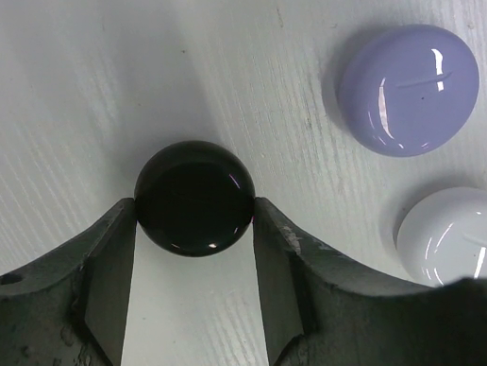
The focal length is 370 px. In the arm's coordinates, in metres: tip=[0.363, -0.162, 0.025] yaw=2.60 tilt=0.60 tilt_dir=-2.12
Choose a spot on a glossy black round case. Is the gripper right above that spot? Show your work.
Glossy black round case: at (194, 187)
Spot straight below the gripper: (194, 205)
Error right in the image ≈ 0.001 m
Error up in the image ≈ 0.014 m
Image right, in the arm's axes = (cos(yaw), sin(yaw)) = (cos(2.60), sin(2.60)) = (-0.857, 0.516)
Image up, in the arm's axes = (-sin(yaw), cos(yaw)) = (-0.516, -0.857)
Move = error right × image right + error up × image up = 0.001 × (-0.857, 0.516) + 0.014 × (-0.516, -0.857) = (-0.008, -0.011) m
New position = tip + move = (0.363, -0.162) + (-0.008, -0.011) = (0.355, -0.173) m
Distance to move = √((-0.008)² + (-0.011)²) = 0.014 m
Lined up (within 0.02 m)? 0.014 < 0.02, so yes
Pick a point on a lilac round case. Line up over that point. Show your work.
Lilac round case: at (408, 89)
Spot straight below the gripper: (194, 205)
Error right in the image ≈ 0.077 m
Error up in the image ≈ 0.046 m
Image right, in the arm's axes = (cos(yaw), sin(yaw)) = (cos(2.60), sin(2.60)) = (-0.857, 0.516)
Image up, in the arm's axes = (-sin(yaw), cos(yaw)) = (-0.516, -0.857)
Move = error right × image right + error up × image up = 0.077 × (-0.857, 0.516) + 0.046 × (-0.516, -0.857) = (-0.090, 0.000) m
New position = tip + move = (0.363, -0.162) + (-0.090, 0.000) = (0.273, -0.162) m
Distance to move = √((-0.090)² + 0.000²) = 0.090 m
Already lined up (within 0.02 m)? 0.090 ≥ 0.02, so no
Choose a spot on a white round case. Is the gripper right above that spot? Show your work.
White round case: at (449, 236)
Spot straight below the gripper: (194, 205)
Error right in the image ≈ 0.106 m
Error up in the image ≈ -0.015 m
Image right, in the arm's axes = (cos(yaw), sin(yaw)) = (cos(2.60), sin(2.60)) = (-0.857, 0.516)
Image up, in the arm's axes = (-sin(yaw), cos(yaw)) = (-0.516, -0.857)
Move = error right × image right + error up × image up = 0.106 × (-0.857, 0.516) + (-0.015) × (-0.516, -0.857) = (-0.083, 0.068) m
New position = tip + move = (0.363, -0.162) + (-0.083, 0.068) = (0.280, -0.094) m
Distance to move = √((-0.083)² + 0.068²) = 0.107 m
Lined up (within 0.02 m)? 0.107 ≥ 0.02, so no
